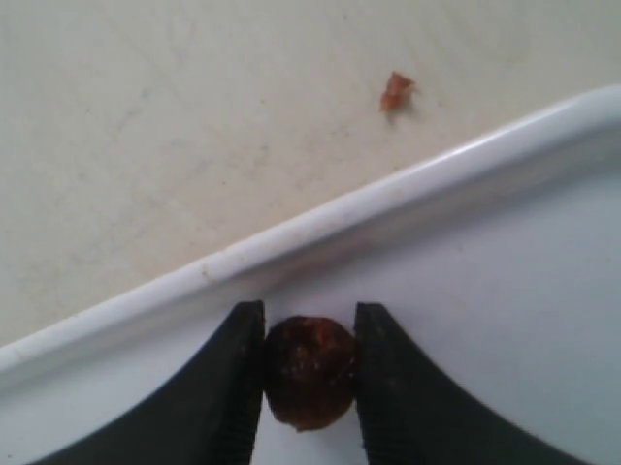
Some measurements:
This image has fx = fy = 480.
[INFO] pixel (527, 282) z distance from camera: 10.9 centimeters
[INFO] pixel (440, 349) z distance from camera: 12.0 centimeters
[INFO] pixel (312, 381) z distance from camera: 10.7 centimeters
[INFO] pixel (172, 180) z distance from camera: 12.0 centimeters
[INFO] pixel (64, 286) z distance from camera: 14.1 centimeters
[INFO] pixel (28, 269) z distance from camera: 14.2 centimeters
